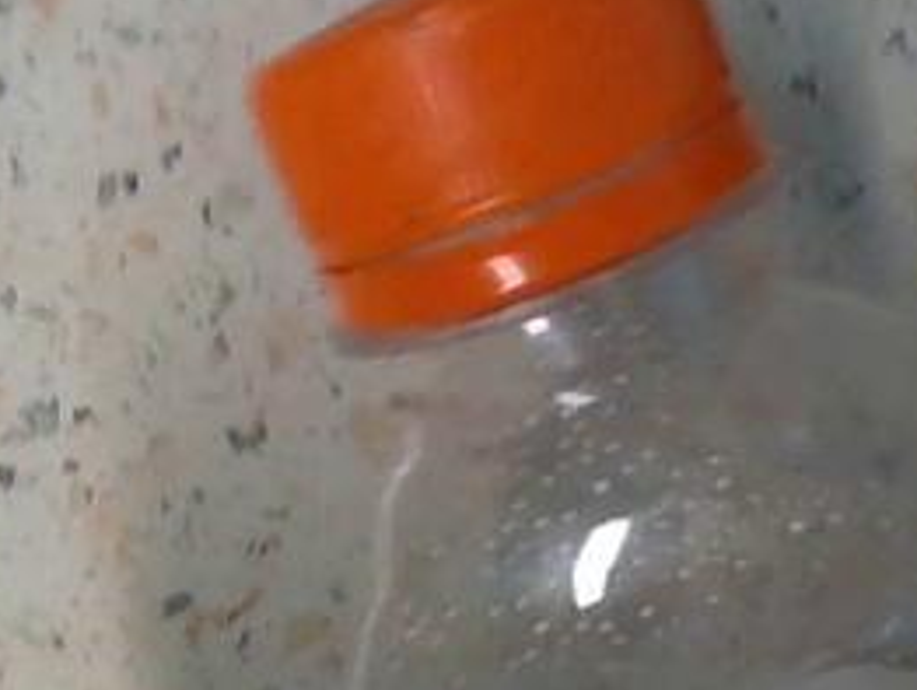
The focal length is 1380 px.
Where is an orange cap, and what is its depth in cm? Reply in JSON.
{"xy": [526, 117], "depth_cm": 8.7}
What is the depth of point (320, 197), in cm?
9.3
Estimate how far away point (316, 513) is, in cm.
12.7
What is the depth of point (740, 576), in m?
0.093
